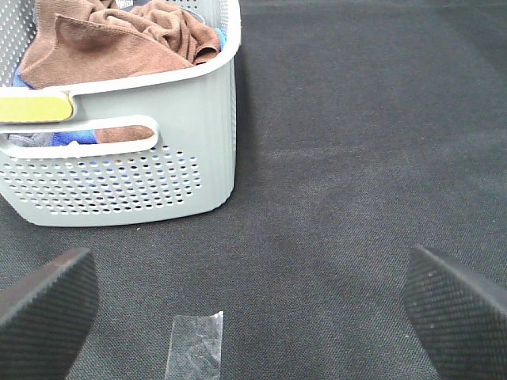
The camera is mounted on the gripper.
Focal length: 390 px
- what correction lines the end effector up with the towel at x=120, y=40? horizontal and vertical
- 14.8 cm left, 5.4 cm up
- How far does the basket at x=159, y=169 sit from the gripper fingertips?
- 24.0 cm
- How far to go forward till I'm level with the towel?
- 38.3 cm
